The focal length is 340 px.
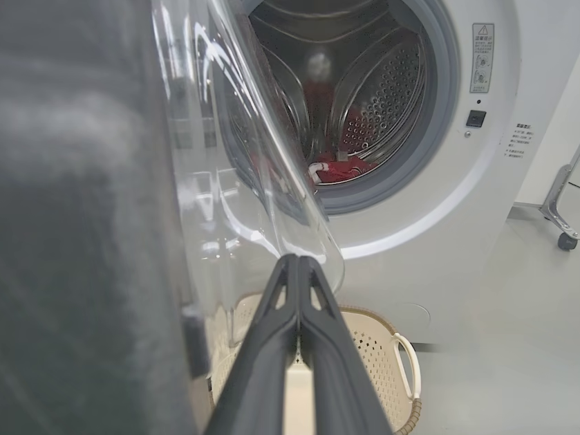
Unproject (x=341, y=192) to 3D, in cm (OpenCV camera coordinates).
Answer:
(7.3, -3.6, 48.5)

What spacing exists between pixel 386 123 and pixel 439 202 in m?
0.135

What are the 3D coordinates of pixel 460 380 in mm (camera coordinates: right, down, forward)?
(343, 330, 652)

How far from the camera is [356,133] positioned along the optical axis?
497mm

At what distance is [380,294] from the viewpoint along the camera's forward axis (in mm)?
569

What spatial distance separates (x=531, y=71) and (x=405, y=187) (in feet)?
0.627

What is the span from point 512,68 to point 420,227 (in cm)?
22.6

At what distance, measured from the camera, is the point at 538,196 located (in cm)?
106.9

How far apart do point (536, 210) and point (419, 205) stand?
91.1 centimetres

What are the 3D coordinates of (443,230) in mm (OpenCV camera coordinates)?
(223, 19, 482)

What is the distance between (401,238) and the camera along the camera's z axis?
0.500m

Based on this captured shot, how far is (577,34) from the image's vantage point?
0.350 m

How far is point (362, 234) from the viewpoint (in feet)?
1.681

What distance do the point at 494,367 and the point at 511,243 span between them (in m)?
0.503

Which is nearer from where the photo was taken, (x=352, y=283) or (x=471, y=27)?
(x=471, y=27)

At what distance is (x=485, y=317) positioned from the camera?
811 millimetres

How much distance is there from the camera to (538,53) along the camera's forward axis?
1.176 feet

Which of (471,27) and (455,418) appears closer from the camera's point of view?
(471,27)

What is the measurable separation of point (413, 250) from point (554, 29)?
0.313m

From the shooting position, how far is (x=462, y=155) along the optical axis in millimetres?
431
